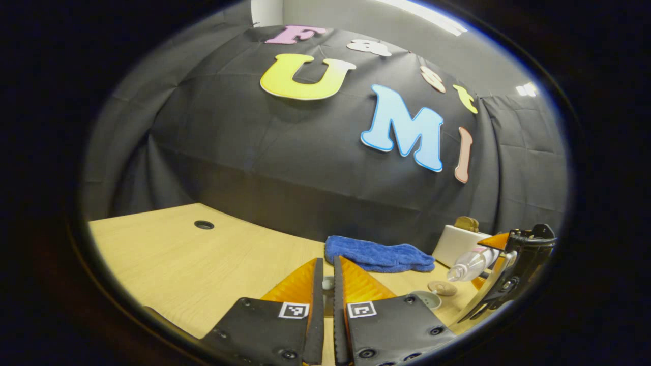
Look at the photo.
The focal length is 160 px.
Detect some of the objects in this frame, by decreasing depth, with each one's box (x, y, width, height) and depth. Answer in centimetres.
blue letter M: [361, 84, 82, 88], 53.7 cm
yellow letter U: [260, 54, 96, 46], 45.1 cm
blue towel: [325, 236, 109, 37], 39.7 cm

